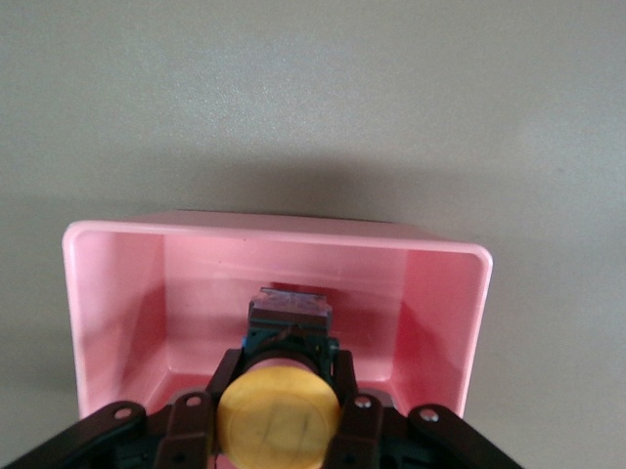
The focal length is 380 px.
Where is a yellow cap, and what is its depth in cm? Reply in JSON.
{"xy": [277, 410], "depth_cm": 11.2}
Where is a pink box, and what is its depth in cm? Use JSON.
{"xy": [161, 283], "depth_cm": 19.6}
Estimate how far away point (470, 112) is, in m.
0.19
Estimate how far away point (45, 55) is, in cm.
17.4
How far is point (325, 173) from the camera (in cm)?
19.2
